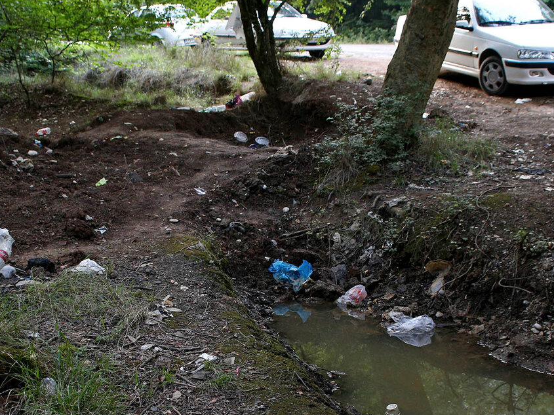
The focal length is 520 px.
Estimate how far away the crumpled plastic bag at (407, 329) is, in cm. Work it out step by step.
Opposite edges: (386, 328), (434, 328)
True span ≈ 38.9 cm
Span in pixels = 434 - 386 = 48 px
Distance = focal length × true span / span in pixels = 520 × 38.9 / 48 = 421.4 cm
